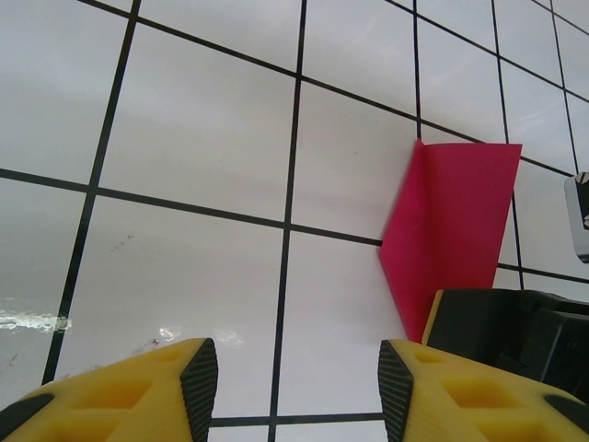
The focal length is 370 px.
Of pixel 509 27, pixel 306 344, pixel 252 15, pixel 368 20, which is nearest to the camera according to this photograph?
pixel 306 344

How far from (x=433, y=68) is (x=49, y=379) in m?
0.319

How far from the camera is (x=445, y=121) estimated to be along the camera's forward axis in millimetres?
285

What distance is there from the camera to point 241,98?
21.2cm

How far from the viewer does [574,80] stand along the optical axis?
0.389 metres

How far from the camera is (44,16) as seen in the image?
17.7 centimetres

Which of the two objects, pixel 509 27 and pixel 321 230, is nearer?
pixel 321 230

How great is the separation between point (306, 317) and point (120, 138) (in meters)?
0.133

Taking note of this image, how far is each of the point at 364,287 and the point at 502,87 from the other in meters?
0.246

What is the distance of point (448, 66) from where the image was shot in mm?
302

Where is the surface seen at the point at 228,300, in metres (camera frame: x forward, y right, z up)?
(0.183, -0.032, -0.039)

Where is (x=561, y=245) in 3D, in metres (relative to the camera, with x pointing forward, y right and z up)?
(0.313, 0.234, -0.019)

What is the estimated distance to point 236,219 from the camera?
19.5cm

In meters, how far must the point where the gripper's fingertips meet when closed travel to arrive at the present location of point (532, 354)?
0.099

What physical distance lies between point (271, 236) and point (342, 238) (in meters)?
0.046

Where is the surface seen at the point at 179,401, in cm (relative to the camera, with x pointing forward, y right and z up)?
(6.8, -2.2, -3.4)

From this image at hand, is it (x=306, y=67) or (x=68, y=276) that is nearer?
(x=68, y=276)

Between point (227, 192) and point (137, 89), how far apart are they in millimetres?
70

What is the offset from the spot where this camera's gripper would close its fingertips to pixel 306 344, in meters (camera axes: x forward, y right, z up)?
(0.102, 0.006, -0.031)

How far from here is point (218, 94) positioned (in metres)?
0.207

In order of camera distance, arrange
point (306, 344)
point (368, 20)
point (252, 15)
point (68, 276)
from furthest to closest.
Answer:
1. point (368, 20)
2. point (252, 15)
3. point (306, 344)
4. point (68, 276)

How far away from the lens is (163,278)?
17.3cm

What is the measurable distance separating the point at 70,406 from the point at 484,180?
24.0cm

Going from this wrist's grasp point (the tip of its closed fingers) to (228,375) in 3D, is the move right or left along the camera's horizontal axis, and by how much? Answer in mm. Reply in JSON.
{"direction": "left", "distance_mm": 32}

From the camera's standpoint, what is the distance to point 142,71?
191mm

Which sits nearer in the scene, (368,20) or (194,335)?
(194,335)

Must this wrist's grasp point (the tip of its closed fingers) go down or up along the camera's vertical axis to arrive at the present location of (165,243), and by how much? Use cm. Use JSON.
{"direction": "up", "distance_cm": 2.4}
